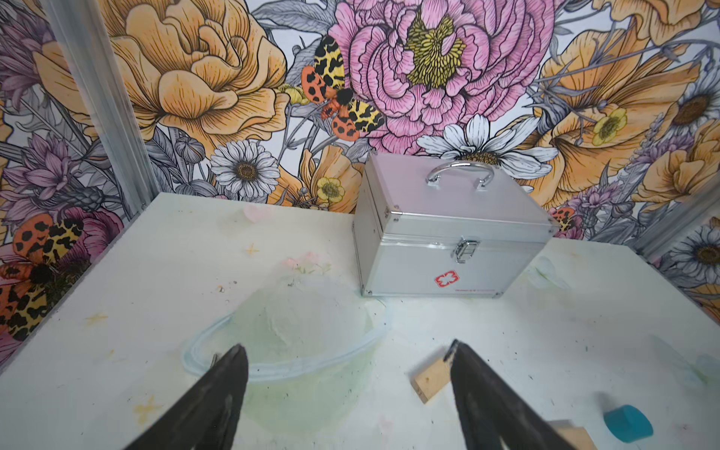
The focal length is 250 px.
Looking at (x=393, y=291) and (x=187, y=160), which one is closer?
(x=393, y=291)

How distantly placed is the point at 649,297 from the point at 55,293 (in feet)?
3.409

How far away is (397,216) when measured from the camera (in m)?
0.304

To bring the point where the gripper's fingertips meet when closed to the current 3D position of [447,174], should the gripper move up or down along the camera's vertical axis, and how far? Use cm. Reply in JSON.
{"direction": "up", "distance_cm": 11.4}

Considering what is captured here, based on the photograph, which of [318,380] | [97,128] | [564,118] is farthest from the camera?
[564,118]

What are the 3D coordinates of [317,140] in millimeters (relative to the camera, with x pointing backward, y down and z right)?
(-464, -130, -62)

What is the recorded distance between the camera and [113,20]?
35.0 centimetres

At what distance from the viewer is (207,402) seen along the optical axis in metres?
0.070

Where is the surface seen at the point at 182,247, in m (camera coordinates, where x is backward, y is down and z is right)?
(-0.409, 0.047, -0.272)

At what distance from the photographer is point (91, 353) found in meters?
0.284

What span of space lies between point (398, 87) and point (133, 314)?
484 mm

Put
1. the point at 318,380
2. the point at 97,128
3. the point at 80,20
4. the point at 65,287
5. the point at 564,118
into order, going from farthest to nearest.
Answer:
the point at 564,118, the point at 97,128, the point at 65,287, the point at 80,20, the point at 318,380

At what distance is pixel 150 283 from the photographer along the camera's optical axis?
0.355m

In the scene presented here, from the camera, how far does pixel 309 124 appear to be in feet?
1.466

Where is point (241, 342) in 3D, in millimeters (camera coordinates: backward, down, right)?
(-320, 149, -138)

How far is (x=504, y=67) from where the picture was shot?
407mm

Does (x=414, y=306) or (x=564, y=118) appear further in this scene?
(x=564, y=118)

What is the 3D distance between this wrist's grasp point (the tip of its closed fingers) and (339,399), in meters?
0.248

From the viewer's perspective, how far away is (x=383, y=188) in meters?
0.338

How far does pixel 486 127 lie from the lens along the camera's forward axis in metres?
0.464

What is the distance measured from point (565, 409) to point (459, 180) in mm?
313

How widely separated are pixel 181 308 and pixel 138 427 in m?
0.122

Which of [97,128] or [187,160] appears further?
[187,160]

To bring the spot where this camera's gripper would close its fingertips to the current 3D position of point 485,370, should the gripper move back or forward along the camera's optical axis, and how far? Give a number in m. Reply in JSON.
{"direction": "back", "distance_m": 0.017}

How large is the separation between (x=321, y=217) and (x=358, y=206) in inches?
3.72

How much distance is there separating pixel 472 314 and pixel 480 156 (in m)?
0.279

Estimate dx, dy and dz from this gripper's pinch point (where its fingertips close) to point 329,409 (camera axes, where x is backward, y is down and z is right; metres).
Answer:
(-0.190, 0.152, -0.024)
